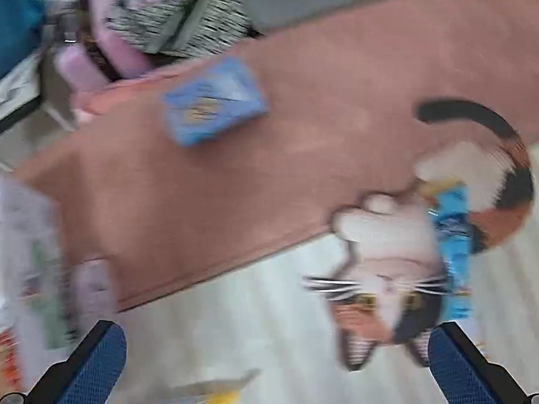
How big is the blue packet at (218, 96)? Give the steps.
True span ≈ 9.9 cm
Endpoints: (166, 121), (255, 79)
Apparent span = √((255 - 166)² + (121 - 79)²) = 98 px
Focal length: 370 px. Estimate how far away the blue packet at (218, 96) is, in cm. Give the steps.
Depth = focal length · true span / apparent span = 370 · 9.9 / 98 = 37.4 cm
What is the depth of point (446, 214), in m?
0.316
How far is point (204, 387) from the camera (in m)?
0.315
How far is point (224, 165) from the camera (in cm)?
36.5
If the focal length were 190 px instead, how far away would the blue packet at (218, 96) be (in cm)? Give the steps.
Depth = focal length · true span / apparent span = 190 · 9.9 / 98 = 19.2 cm
